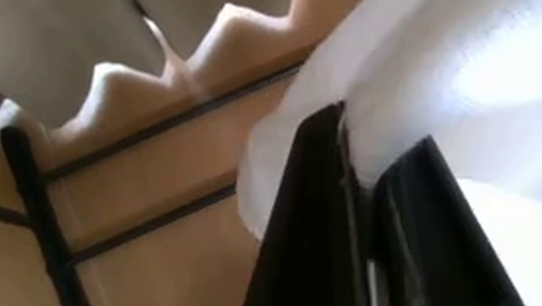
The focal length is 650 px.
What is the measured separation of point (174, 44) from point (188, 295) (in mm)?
450

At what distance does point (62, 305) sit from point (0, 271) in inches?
5.81

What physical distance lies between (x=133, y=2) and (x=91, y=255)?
1.594 feet

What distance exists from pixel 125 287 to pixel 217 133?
33.1cm

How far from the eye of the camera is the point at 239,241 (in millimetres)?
1194

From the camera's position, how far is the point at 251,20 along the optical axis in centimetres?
129.1

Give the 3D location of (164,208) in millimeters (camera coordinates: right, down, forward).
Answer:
(-197, 104, 1219)

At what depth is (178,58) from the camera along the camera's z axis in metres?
1.285

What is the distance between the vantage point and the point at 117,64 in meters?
1.228

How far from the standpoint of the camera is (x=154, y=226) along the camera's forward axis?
3.968 ft

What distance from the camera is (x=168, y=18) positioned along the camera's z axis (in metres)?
1.064

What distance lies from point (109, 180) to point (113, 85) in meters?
0.189

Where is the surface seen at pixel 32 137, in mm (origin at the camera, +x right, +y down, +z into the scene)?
(-459, -30, 1273)

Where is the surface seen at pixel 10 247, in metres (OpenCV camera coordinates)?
(-0.485, 0.178, 1.233)

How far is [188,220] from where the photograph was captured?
3.977 feet

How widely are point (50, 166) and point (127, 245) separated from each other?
0.712ft

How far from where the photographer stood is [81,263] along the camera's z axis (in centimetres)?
120.9

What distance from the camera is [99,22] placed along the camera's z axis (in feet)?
3.387
